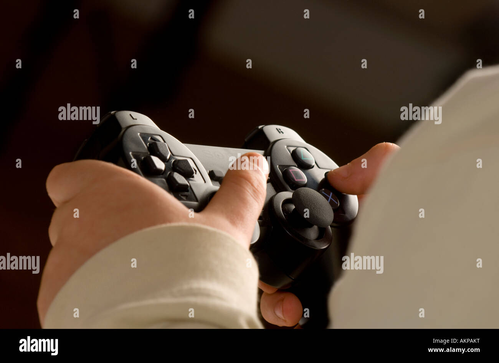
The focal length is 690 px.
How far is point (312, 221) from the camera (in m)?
0.33
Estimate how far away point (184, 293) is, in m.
0.24
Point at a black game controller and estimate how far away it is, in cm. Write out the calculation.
Position in the image: (286, 210)
Opposite edges: (104, 117), (344, 250)
Span in pixels = √((344 - 104)² + (250 - 117)²) = 274 px
True span ≈ 13.5 cm
Depth = focal length × true span / span in pixels = 690 × 13.5 / 274 = 34.0 cm
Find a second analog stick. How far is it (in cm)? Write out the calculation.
Position in the image: (313, 207)
Opposite edges: (294, 191), (330, 223)
Span in pixels = √((330 - 294)² + (223 - 191)²) = 48 px
True span ≈ 2.4 cm
Depth = focal length × true span / span in pixels = 690 × 2.4 / 48 = 34.5 cm
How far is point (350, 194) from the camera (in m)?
0.37
